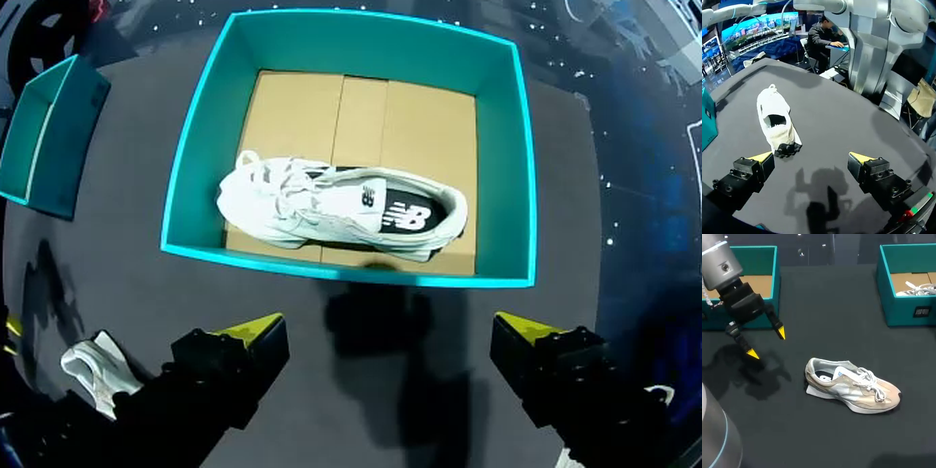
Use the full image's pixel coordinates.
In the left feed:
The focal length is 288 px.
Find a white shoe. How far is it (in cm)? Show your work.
Position in the image: (336, 210)
Edge pixels: (337, 245), (346, 169)
Size in pixels = √((346 − 337)² + (245 − 169)²) = 77 px
Actual size ≈ 7.6 cm
Depth = focal length × actual size ÷ size in pixels = 288 × 7.6 ÷ 77 = 28.4 cm
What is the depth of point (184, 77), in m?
0.379
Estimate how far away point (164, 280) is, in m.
0.331
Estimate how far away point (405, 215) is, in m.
0.339
